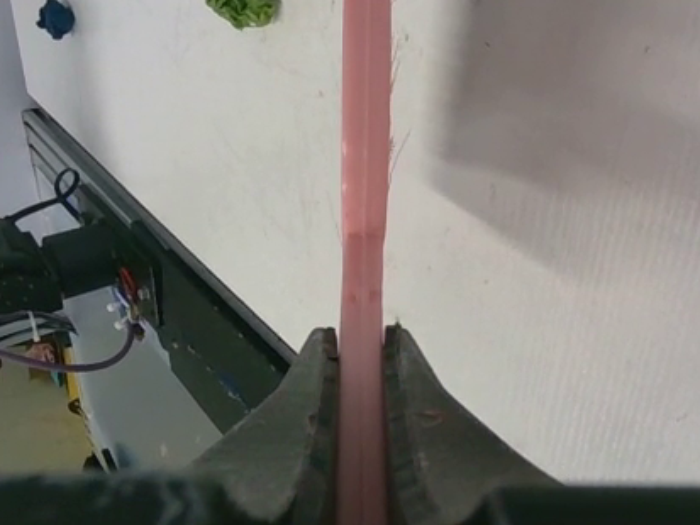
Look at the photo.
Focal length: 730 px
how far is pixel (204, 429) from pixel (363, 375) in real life about 0.580 m
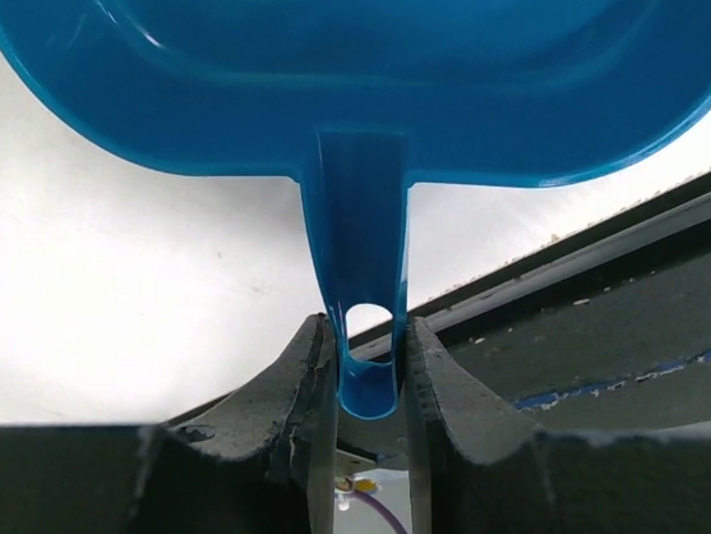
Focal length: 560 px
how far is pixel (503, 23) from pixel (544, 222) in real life about 0.060 m
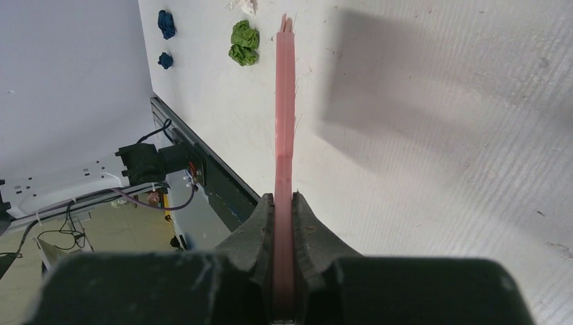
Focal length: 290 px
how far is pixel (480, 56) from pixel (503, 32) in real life about 0.015 m
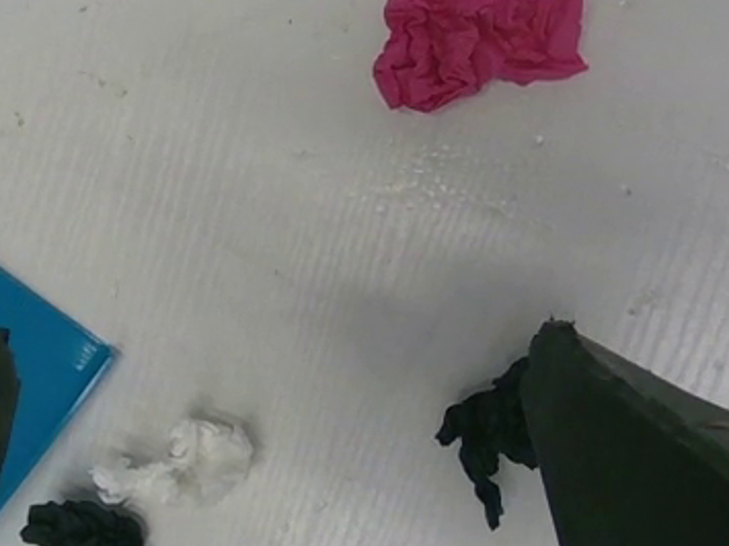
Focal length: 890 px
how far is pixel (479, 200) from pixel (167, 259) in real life about 0.108 m
